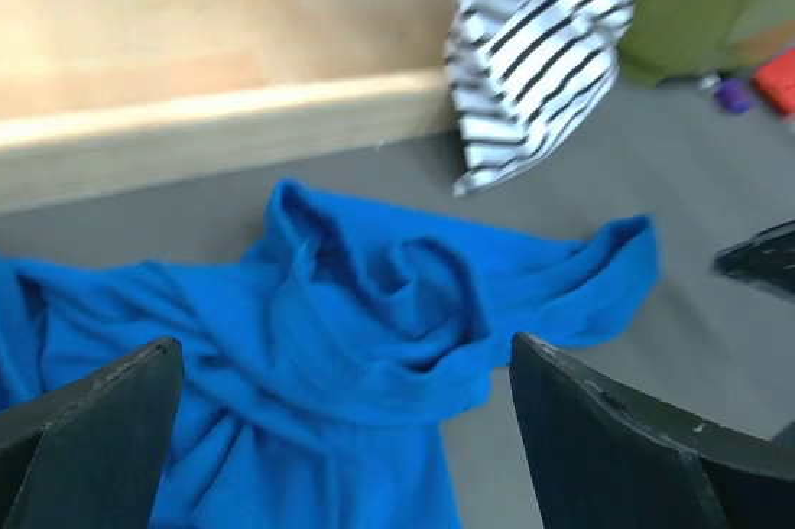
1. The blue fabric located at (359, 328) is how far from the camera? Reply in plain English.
The camera depth at the blue fabric is 0.28 m.
